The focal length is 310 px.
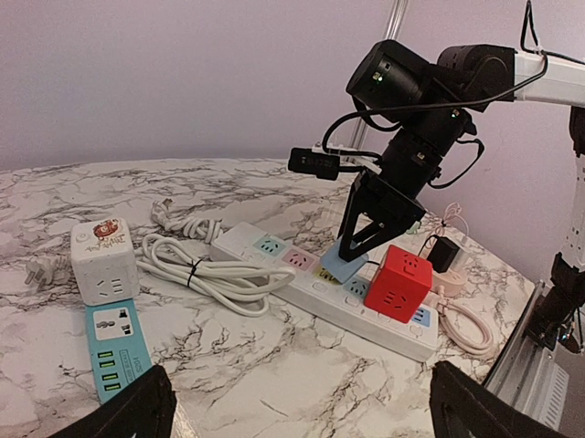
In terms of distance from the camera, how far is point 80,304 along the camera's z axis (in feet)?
0.856

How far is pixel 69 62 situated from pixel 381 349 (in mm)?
715

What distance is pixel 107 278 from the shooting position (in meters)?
0.228

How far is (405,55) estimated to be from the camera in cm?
24.7

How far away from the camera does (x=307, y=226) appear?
21.31 inches

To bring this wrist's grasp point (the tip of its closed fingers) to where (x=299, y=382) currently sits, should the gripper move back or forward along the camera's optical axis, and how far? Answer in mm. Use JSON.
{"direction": "forward", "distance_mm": 172}

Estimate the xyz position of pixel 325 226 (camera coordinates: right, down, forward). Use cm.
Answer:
(5.0, 0.3, 56.0)

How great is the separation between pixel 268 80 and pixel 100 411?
0.789 m

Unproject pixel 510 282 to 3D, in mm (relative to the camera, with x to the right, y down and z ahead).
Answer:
(470, 127, 566)

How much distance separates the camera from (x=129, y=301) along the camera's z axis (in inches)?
9.95

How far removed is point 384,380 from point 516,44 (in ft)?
2.784

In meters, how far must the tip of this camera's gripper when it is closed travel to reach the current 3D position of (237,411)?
0.174

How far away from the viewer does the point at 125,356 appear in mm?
206

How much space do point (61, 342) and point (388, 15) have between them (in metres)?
1.132

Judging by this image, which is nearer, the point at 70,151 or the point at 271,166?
the point at 70,151

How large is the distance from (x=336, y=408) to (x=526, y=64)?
1.265 feet

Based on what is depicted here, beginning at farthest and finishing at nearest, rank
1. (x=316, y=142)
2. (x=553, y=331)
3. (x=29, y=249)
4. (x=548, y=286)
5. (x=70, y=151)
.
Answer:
(x=316, y=142) > (x=548, y=286) > (x=70, y=151) > (x=553, y=331) > (x=29, y=249)

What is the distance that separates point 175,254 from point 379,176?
25.2cm

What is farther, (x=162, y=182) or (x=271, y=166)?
(x=271, y=166)

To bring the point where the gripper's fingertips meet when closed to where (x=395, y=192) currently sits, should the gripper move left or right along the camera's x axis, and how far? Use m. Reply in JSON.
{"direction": "right", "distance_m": 0.091}

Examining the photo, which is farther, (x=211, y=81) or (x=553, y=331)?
(x=211, y=81)

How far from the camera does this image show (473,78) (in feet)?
0.749

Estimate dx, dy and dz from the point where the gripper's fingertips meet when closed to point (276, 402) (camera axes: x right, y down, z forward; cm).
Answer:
(-2.0, 10.3, 14.8)

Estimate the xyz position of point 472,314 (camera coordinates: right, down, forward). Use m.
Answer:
(0.270, 0.138, 0.414)

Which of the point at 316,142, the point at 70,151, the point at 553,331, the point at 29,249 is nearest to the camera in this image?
the point at 29,249

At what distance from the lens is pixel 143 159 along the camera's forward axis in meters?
0.639

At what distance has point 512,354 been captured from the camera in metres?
0.355
